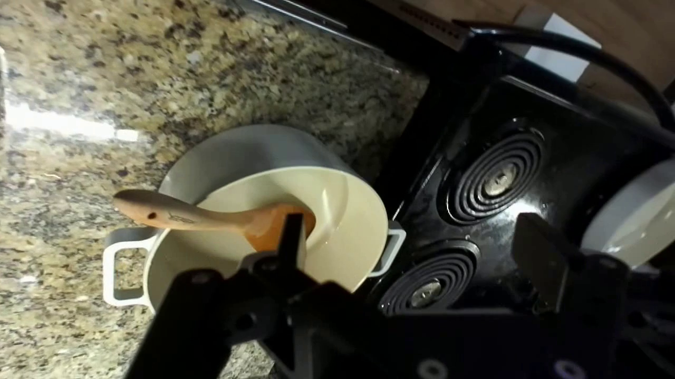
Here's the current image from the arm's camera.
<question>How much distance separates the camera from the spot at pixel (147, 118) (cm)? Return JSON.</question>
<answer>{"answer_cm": 36.0}</answer>
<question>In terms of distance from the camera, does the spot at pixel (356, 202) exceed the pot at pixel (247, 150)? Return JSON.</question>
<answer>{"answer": true}</answer>
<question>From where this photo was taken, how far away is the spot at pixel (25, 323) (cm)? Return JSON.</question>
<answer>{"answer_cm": 44.6}</answer>
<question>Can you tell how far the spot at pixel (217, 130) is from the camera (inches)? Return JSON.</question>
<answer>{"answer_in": 15.5}</answer>
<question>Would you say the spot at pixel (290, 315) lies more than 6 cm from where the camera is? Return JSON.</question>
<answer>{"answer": true}</answer>
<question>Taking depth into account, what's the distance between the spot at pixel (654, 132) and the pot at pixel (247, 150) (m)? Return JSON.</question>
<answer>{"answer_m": 0.628}</answer>
